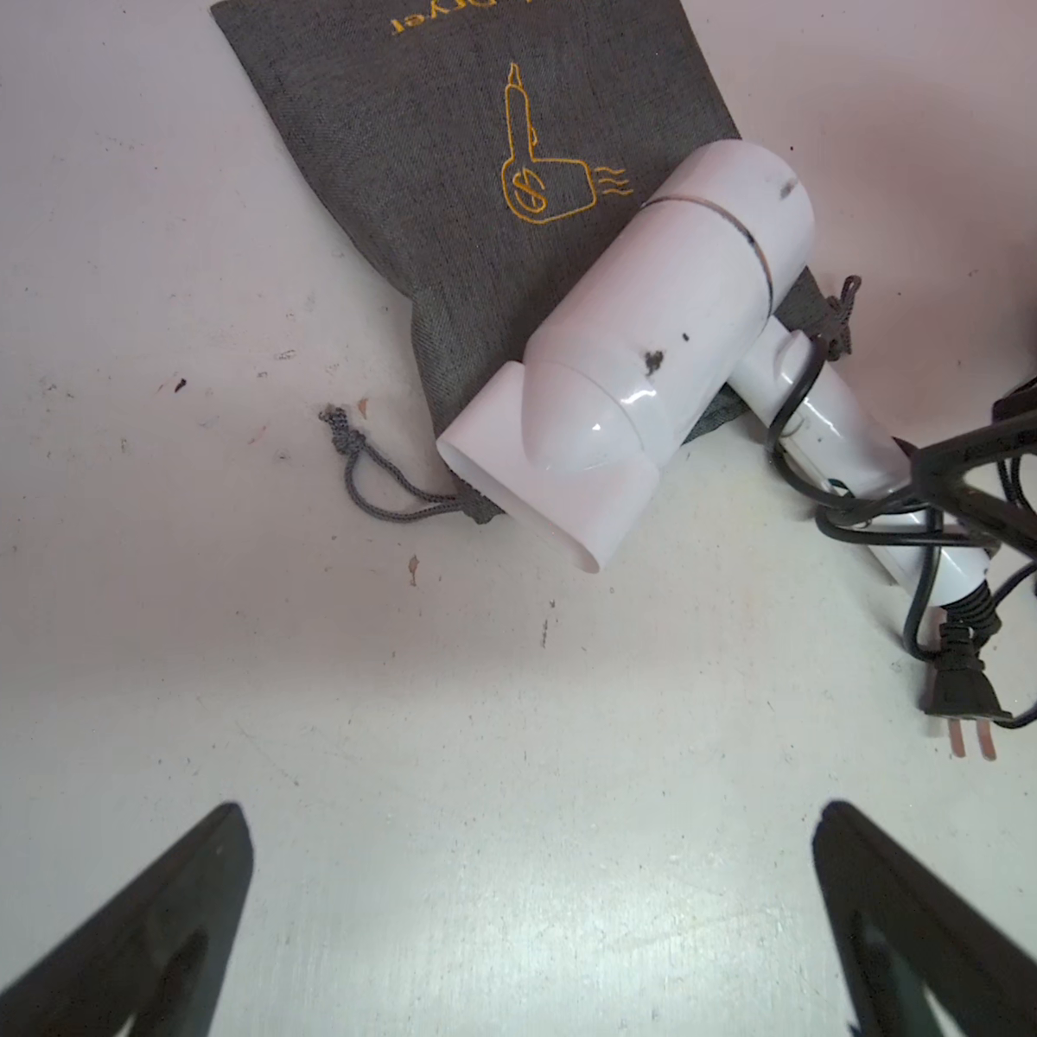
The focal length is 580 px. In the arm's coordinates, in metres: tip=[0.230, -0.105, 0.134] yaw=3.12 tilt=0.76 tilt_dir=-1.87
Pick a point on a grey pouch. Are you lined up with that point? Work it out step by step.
Grey pouch: pixel (484, 127)
Going straight down, the gripper lands at: (443, 746)
Error right in the image ~ 0.004 m
Error up in the image ~ 0.229 m
Image right, in the arm's axes = (cos(yaw), sin(yaw)) = (cos(3.12), sin(3.12)) = (-1.000, 0.022)
Image up, in the arm's axes = (-sin(yaw), cos(yaw)) = (-0.022, -1.000)
Move = error right * image right + error up * image up = 0.004 * (-1.000, 0.022) + 0.229 * (-0.022, -1.000) = (-0.009, -0.229) m
Goal = tip + move = (0.230, -0.105) + (-0.009, -0.229) = (0.221, -0.334) m
Distance to move = sqrt((-0.009)**2 + (-0.229)**2) = 0.229 m
Lined up (within 0.02 m)? 0.229 >= 0.02, so no
